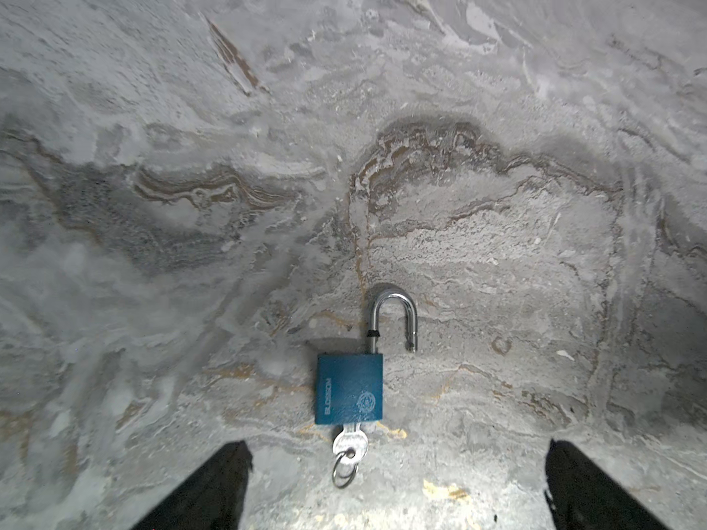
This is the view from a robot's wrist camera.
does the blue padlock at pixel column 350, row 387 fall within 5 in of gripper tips yes
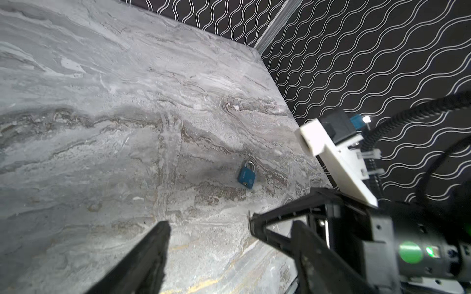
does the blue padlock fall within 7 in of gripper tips no
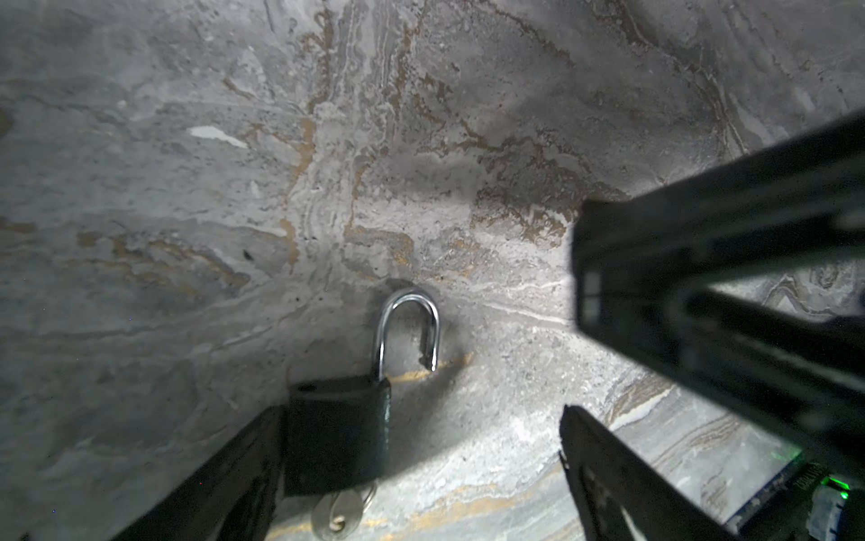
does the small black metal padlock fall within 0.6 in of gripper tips no
